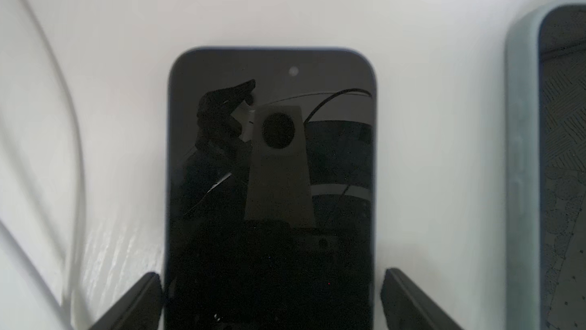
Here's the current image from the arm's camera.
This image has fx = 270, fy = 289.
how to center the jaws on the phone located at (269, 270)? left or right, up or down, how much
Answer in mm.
1 mm to the left, 7 mm up
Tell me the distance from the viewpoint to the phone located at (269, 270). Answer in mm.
about 93 mm
